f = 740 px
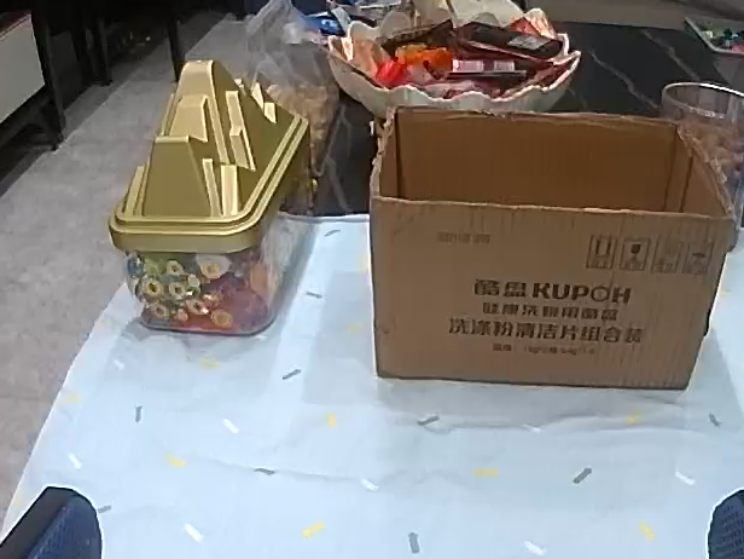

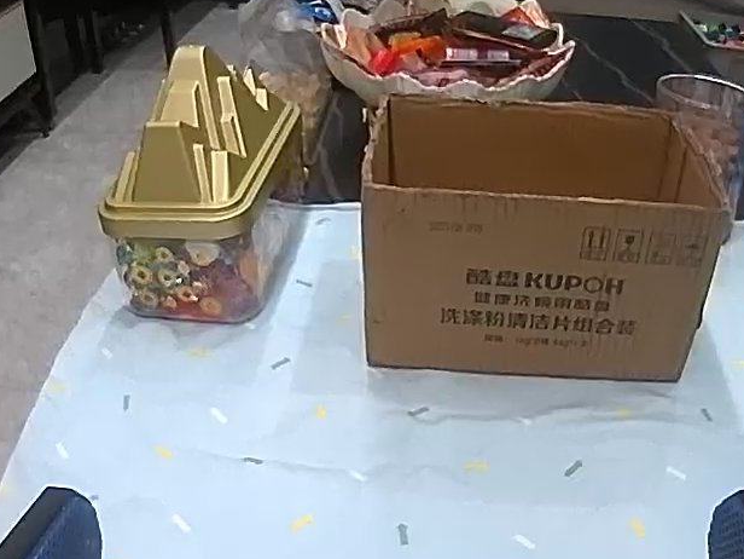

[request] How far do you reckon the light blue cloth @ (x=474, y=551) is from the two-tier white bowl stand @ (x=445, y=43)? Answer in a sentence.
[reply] It's about 526mm.
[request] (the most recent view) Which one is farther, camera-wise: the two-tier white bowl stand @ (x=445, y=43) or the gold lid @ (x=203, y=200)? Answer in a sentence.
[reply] I'd go with the two-tier white bowl stand.
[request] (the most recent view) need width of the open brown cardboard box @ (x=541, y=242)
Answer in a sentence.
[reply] My estimate is 234mm.
